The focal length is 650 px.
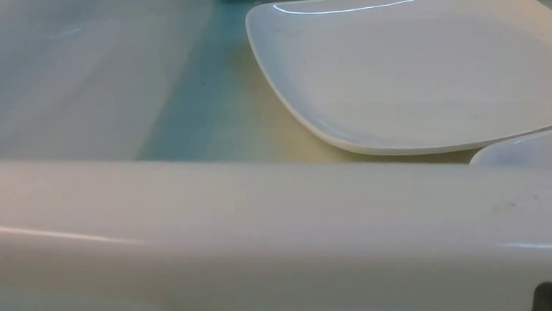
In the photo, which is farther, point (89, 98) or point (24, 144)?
point (89, 98)

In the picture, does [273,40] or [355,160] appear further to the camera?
[273,40]

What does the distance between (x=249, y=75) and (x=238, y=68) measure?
1.5 cm

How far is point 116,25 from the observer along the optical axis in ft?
1.326

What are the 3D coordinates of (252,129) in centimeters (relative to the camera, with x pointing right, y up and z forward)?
(-1.5, 1.7, 42.8)

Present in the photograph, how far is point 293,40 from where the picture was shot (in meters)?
0.538

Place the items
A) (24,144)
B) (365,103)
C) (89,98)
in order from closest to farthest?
(24,144), (89,98), (365,103)

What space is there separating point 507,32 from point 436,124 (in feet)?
0.509

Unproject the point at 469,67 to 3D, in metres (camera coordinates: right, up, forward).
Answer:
(0.143, 0.066, 0.471)

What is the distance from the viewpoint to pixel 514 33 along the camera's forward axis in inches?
20.25

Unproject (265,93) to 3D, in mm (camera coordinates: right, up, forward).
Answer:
(-7, 45, 469)

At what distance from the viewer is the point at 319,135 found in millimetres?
405

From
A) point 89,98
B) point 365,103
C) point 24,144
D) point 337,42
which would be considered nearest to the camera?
point 24,144

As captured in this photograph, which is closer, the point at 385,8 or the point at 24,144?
the point at 24,144

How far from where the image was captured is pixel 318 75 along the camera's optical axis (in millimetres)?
481

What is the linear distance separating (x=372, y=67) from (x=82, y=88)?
0.216 metres

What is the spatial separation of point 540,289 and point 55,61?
0.929 feet

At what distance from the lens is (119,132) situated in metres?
0.403

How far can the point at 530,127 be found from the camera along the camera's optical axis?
15.77 inches

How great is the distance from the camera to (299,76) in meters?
0.484

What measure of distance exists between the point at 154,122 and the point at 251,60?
10.4 centimetres

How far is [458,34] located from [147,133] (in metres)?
0.260

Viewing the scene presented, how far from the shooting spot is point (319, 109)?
1.449ft
